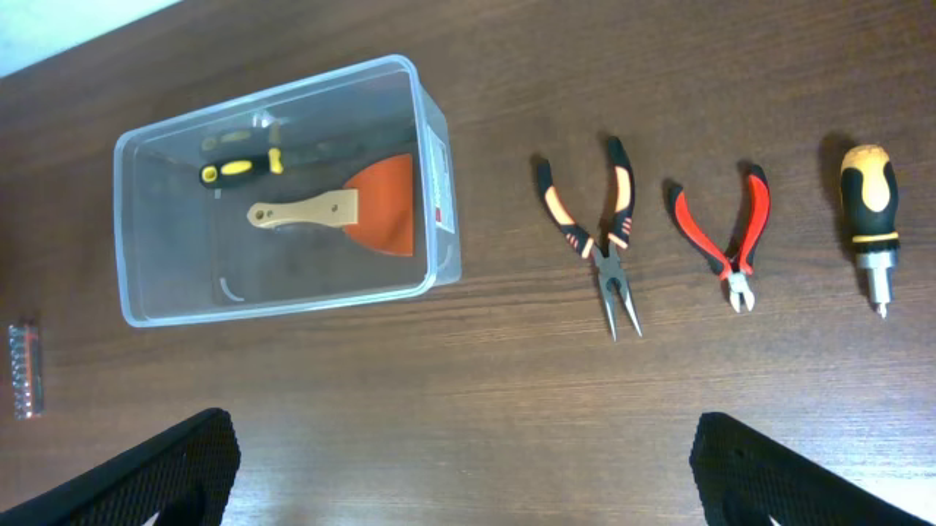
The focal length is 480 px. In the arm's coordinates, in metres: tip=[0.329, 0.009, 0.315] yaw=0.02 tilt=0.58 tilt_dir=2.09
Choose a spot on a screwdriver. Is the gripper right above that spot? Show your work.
Screwdriver: pixel (869, 181)
Where the gripper would land: (580, 328)
Error right in the image ≈ 0.197 m
Error up in the image ≈ 0.106 m
Image right, in the arm's axes = (cos(yaw), sin(yaw)) = (cos(0.02), sin(0.02)) = (1.000, 0.020)
Image up, in the arm's axes = (-sin(yaw), cos(yaw)) = (-0.020, 1.000)
Move = error right × image right + error up × image up = 0.197 × (1.000, 0.020) + 0.106 × (-0.020, 1.000) = (0.195, 0.110) m
New position = tip + move = (0.329, 0.009) + (0.195, 0.110) = (0.524, 0.119) m
Distance to move = √(0.195² + 0.110²) = 0.224 m
Lined up (within 0.02 m)? 0.224 ≥ 0.02, so no
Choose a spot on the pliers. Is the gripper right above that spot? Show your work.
Pliers: pixel (612, 278)
Where the gripper would land: (580, 328)
Error right in the image ≈ 0.027 m
Error up in the image ≈ 0.042 m
Image right, in the arm's axes = (cos(yaw), sin(yaw)) = (cos(0.02), sin(0.02)) = (1.000, 0.020)
Image up, in the arm's axes = (-sin(yaw), cos(yaw)) = (-0.020, 1.000)
Move = error right × image right + error up × image up = 0.027 × (1.000, 0.020) + 0.042 × (-0.020, 1.000) = (0.026, 0.043) m
New position = tip + move = (0.329, 0.009) + (0.026, 0.043) = (0.355, 0.052) m
Distance to move = √(0.026² + 0.043²) = 0.050 m
Lined up (within 0.02 m)? 0.050 ≥ 0.02, so no
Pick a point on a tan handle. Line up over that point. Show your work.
Tan handle: pixel (329, 211)
Where the gripper would land: (580, 328)
Error right in the image ≈ -0.235 m
Error up in the image ≈ 0.110 m
Image right, in the arm's axes = (cos(yaw), sin(yaw)) = (cos(0.02), sin(0.02)) = (1.000, 0.020)
Image up, in the arm's axes = (-sin(yaw), cos(yaw)) = (-0.020, 1.000)
Move = error right × image right + error up × image up = -0.235 × (1.000, 0.020) + 0.110 × (-0.020, 1.000) = (-0.237, 0.105) m
New position = tip + move = (0.329, 0.009) + (-0.237, 0.105) = (0.092, 0.114) m
Distance to move = √((-0.237)² + 0.105²) = 0.259 m
Lined up before the move (within 0.02 m)? 0.259 ≥ 0.02, so no
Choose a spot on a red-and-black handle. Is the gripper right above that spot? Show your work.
Red-and-black handle: pixel (579, 240)
Where the gripper would land: (580, 328)
Error right in the image ≈ 0.001 m
Error up in the image ≈ 0.074 m
Image right, in the arm's axes = (cos(yaw), sin(yaw)) = (cos(0.02), sin(0.02)) = (1.000, 0.020)
Image up, in the arm's axes = (-sin(yaw), cos(yaw)) = (-0.020, 1.000)
Move = error right × image right + error up × image up = 0.001 × (1.000, 0.020) + 0.074 × (-0.020, 1.000) = (0.000, 0.074) m
New position = tip + move = (0.329, 0.009) + (0.000, 0.074) = (0.329, 0.083) m
Distance to move = √(0.000² + 0.074²) = 0.074 m
Lined up (within 0.02 m)? 0.074 ≥ 0.02, so no
